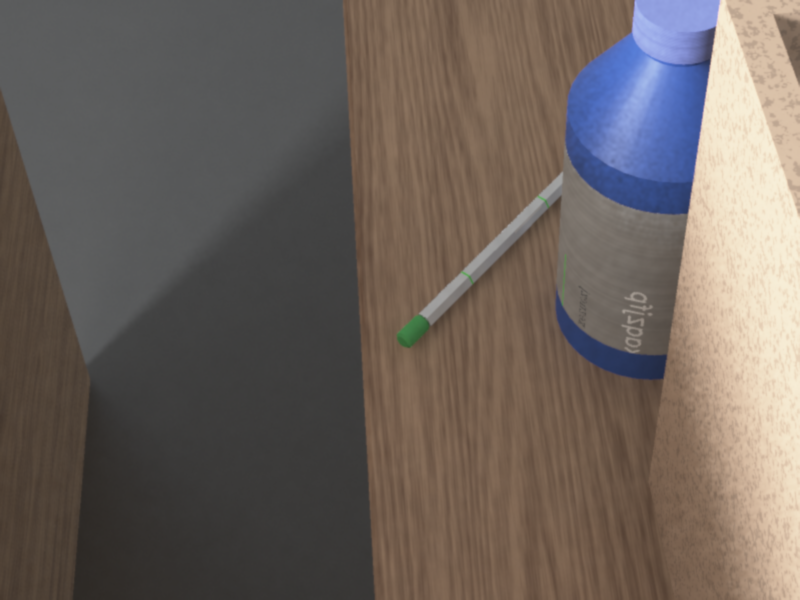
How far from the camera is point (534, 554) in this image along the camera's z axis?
0.550 metres

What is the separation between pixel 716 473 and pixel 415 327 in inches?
6.95

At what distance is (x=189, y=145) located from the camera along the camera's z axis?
1.822m

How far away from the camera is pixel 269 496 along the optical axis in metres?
1.519

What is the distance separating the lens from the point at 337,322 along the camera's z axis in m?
1.651

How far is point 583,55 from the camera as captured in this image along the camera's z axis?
709 mm

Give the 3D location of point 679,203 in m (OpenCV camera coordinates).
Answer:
(0.090, -0.031, 0.522)

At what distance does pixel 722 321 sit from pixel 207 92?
4.922 ft

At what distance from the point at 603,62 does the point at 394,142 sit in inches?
6.50

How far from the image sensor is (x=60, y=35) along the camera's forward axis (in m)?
1.951

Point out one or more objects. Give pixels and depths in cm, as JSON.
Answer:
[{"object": "bottle", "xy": [632, 186], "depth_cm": 52.1}]

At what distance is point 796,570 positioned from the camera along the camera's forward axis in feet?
1.241

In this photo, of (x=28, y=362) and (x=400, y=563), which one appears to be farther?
(x=28, y=362)

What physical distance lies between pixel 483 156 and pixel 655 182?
16.4cm

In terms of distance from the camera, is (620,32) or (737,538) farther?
(620,32)

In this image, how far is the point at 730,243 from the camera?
41.3 centimetres

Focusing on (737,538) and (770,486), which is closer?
(770,486)

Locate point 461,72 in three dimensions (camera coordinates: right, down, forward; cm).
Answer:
(2.7, -9.9, 70.5)
